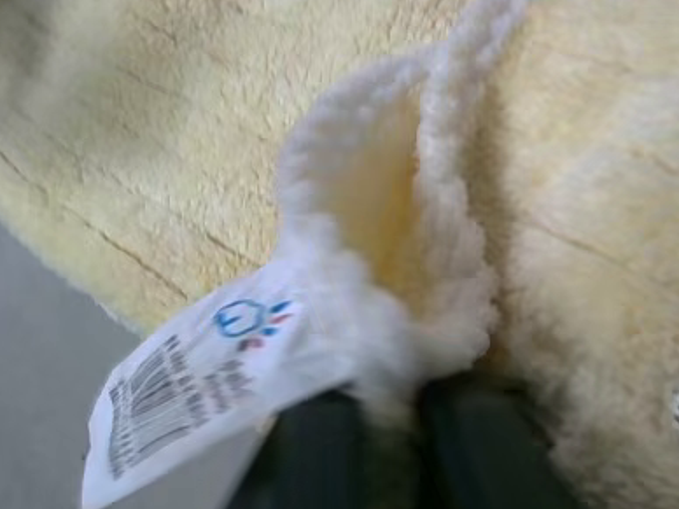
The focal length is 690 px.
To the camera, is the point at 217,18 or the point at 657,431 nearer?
the point at 657,431

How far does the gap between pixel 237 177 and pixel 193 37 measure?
4.0cm

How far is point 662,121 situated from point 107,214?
109mm

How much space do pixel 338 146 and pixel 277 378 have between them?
3.4cm

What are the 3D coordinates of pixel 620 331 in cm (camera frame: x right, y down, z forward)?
(3.3, 0.9, 8.3)

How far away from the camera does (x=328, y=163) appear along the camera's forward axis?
95mm

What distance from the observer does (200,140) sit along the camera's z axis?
0.140 meters

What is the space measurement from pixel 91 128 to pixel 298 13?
2.37 inches

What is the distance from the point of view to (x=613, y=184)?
89 millimetres

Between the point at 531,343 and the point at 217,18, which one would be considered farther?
the point at 217,18

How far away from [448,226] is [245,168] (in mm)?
52

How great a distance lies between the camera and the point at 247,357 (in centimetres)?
8.7

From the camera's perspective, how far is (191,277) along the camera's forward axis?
0.419 ft

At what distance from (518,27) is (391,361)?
0.058 metres

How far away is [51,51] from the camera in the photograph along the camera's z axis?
18.9 cm

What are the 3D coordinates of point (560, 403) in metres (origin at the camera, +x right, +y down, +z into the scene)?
(0.025, 0.017, 0.079)

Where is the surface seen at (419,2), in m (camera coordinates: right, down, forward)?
(0.013, -0.042, 0.121)

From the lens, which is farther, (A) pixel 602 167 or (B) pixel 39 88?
(B) pixel 39 88

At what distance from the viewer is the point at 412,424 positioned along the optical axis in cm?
7.5

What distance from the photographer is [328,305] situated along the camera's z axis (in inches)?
3.21

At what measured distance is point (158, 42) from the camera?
0.514 feet
